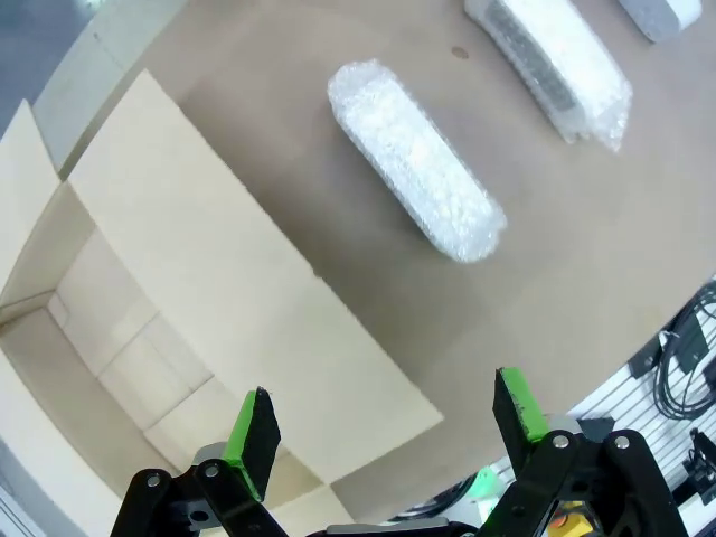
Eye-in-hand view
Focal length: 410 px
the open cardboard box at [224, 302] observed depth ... 11.1 inches
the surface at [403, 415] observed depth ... 11.2 inches
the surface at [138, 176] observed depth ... 10.5 inches
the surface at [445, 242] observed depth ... 11.2 inches
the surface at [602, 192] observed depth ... 13.0 inches
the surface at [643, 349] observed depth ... 19.3 inches
